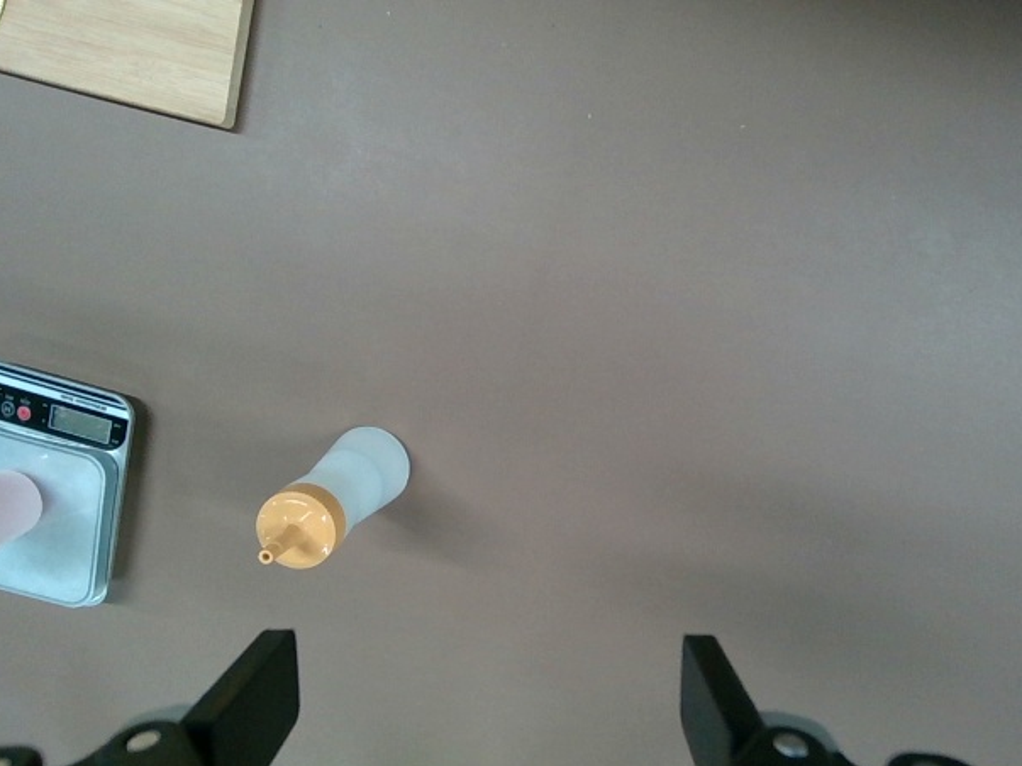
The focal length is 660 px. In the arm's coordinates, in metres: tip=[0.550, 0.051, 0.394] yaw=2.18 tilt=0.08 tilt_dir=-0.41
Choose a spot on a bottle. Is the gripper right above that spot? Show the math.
Bottle: at (361, 473)
Spot straight below the gripper: (553, 405)
Offset right in the picture ≈ -0.141 m
Offset up in the picture ≈ -0.039 m
Picture right, in the arm's axes = (cos(yaw), sin(yaw)) = (cos(2.18), sin(2.18)) = (-0.572, 0.820)
Picture up, in the arm's axes = (-sin(yaw), cos(yaw)) = (-0.820, -0.572)
Move = offset right × picture right + offset up × picture up = -0.141 × (-0.572, 0.820) + (-0.039) × (-0.820, -0.572) = (0.113, -0.093) m
Target = tip + move = (0.550, 0.051) + (0.113, -0.093) = (0.663, -0.042) m
Distance to move = √(0.113² + (-0.093)²) = 0.146 m
Lined up (within 0.02 m)? 0.146 ≥ 0.02, so no
